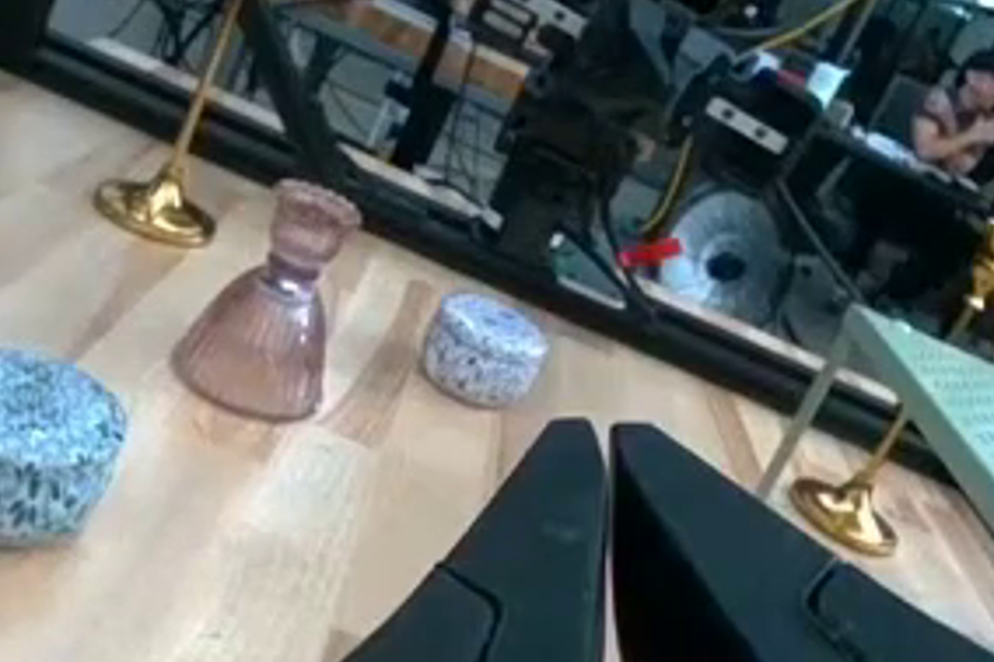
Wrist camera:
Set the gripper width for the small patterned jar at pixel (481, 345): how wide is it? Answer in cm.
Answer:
I'd put it at 5.9 cm.
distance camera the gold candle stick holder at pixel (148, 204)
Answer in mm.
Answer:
That's 621 mm.
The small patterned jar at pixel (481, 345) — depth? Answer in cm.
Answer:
I'd estimate 57.5 cm.
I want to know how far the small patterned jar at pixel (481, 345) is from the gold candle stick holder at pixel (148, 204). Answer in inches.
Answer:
I'd say 8.0 in.
